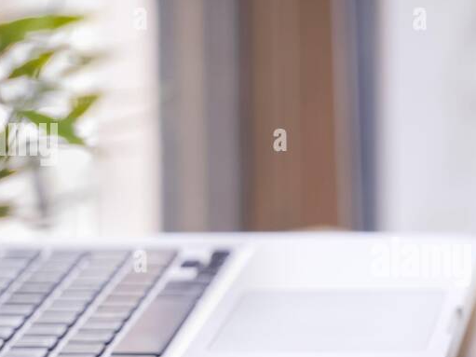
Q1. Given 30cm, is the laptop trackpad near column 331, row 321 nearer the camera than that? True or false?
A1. False.

